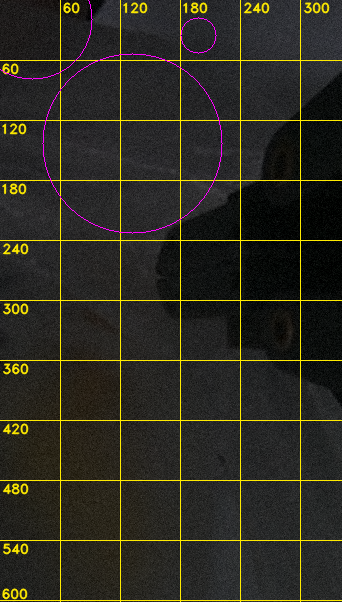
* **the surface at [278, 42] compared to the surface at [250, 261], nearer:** the surface at [250, 261]
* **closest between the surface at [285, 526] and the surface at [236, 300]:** the surface at [236, 300]
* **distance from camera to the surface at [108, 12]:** 19 inches
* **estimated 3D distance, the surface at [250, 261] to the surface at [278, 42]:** 11 inches
